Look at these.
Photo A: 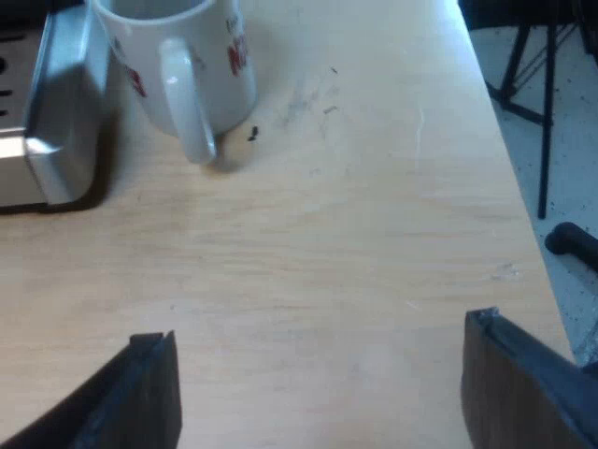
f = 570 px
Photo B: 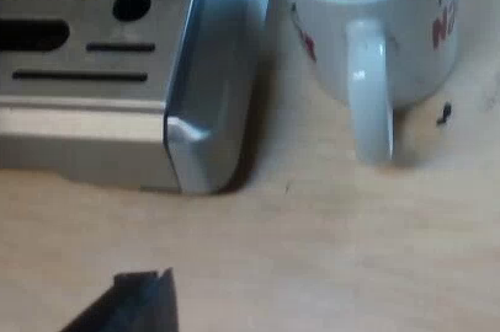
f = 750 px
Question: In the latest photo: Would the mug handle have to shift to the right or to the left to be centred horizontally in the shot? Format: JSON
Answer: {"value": "left"}

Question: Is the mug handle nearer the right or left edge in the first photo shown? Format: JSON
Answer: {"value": "left"}

